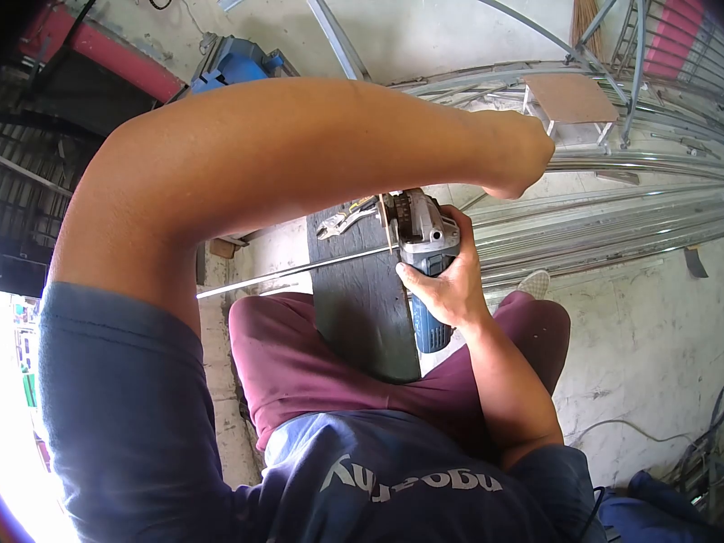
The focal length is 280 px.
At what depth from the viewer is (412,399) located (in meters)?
0.46

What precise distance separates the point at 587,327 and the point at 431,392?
31.78 inches

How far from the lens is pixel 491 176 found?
0.19 metres

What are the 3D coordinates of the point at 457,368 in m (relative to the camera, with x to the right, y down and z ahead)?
(0.177, 0.180, 0.475)

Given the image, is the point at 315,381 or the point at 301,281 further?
the point at 301,281

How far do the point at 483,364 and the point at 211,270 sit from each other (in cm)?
139.8

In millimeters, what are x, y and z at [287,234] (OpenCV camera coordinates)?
(-367, -181, 1327)

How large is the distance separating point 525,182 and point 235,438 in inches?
60.54

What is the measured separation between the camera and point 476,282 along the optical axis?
33.3 centimetres

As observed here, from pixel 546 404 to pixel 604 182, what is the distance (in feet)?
3.73

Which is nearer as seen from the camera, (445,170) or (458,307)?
(445,170)

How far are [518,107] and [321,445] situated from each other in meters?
1.46

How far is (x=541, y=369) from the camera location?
1.256 feet

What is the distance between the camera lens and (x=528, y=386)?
1.022 ft

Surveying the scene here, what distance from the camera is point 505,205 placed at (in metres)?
0.98

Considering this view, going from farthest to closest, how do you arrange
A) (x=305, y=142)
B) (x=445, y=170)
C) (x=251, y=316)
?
(x=251, y=316), (x=445, y=170), (x=305, y=142)

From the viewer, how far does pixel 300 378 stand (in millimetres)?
518

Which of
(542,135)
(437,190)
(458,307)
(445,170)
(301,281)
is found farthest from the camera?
(301,281)

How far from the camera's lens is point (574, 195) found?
875 millimetres

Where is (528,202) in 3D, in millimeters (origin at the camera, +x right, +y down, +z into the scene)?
(676, -289, 967)

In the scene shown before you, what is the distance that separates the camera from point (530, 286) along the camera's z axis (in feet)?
2.79

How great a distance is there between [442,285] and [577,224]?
936 mm

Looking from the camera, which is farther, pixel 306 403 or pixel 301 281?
pixel 301 281
